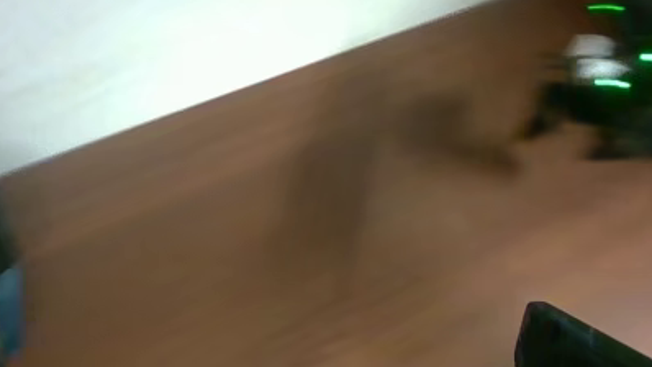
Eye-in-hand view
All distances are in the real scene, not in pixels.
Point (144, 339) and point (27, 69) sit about 35.4 cm from each other.
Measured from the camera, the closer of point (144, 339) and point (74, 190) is point (144, 339).
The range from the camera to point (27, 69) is 60.2 cm.
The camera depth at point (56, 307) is 61.0 cm.
